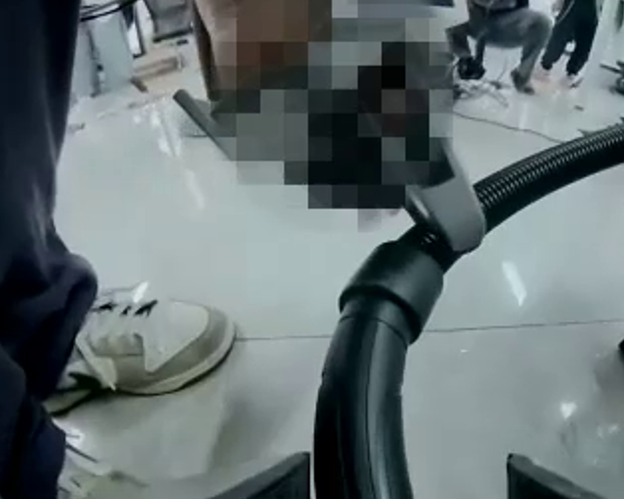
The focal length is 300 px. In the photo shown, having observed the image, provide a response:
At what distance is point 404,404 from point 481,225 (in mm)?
172

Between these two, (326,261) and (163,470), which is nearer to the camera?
(163,470)

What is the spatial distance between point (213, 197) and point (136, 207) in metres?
0.197

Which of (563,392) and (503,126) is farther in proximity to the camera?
(503,126)

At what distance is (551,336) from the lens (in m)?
0.247

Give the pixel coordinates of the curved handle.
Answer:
(366, 454)

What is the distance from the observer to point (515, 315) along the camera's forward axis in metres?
0.279

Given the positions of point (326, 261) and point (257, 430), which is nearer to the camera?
point (257, 430)

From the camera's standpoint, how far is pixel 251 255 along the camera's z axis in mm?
445

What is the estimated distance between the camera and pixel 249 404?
0.865 ft

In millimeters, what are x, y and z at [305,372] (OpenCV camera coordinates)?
(-11, 117, 280)

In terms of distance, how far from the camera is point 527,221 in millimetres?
419

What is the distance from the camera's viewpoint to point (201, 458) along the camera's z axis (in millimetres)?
231

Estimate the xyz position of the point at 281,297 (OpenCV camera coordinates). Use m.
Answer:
(-0.038, 0.056, 0.369)

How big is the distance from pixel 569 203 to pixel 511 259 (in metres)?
0.269

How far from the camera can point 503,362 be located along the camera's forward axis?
238 mm

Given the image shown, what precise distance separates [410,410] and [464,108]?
1.077 meters

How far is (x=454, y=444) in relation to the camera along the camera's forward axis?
192 millimetres
